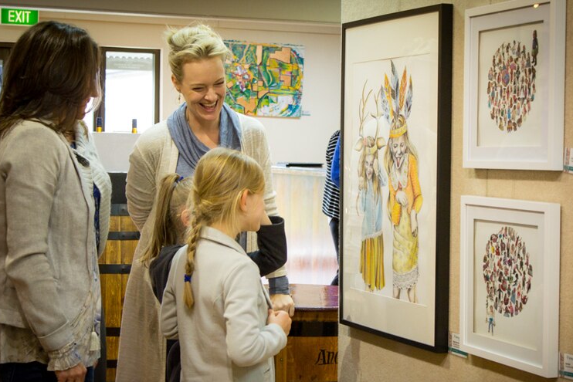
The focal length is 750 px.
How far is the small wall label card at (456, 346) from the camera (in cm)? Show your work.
Edges: (451, 332), (463, 357)
True span ≈ 8.2 cm
Span in the image = sqrt((463 - 451)^2 + (357 - 332)^2) = 28 px
Depth = focal length * true span / span in the image = 750 * 8.2 / 28 = 219.6 cm
